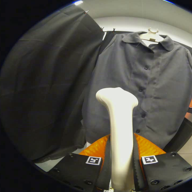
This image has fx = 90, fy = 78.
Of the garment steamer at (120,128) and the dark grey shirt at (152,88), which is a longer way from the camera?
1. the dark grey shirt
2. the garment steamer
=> 1
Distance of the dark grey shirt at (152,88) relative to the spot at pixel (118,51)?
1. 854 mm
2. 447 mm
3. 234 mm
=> 3
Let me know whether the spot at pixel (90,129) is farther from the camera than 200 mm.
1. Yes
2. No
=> 1
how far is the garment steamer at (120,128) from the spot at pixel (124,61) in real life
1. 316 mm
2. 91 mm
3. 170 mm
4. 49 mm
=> 1
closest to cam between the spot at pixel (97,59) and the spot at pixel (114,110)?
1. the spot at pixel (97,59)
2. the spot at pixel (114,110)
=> 2
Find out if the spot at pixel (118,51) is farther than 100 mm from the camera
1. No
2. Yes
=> 2
